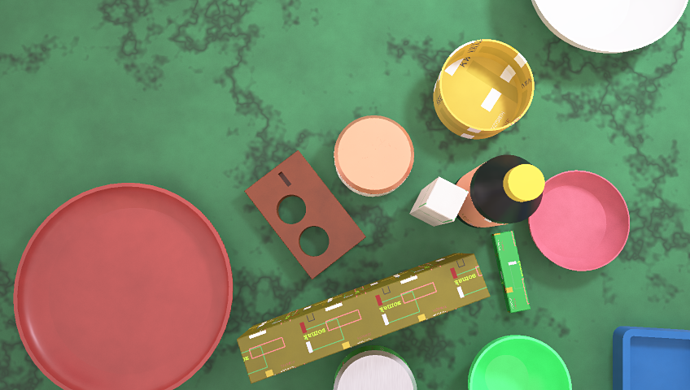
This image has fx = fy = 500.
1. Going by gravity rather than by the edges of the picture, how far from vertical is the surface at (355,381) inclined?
90 degrees.
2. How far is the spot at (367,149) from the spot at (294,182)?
3 inches.
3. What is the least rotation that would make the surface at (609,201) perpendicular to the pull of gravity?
53 degrees.
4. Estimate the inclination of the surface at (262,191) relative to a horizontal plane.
0 degrees.
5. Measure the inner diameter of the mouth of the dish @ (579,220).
4 inches.
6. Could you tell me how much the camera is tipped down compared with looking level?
84 degrees.
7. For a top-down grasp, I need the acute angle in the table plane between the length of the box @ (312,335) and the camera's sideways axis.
20 degrees.
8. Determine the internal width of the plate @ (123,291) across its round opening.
9 inches.
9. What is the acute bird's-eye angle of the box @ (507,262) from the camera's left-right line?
80 degrees.
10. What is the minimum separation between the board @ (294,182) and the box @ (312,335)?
1 inch.
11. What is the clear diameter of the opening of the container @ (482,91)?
4 inches.
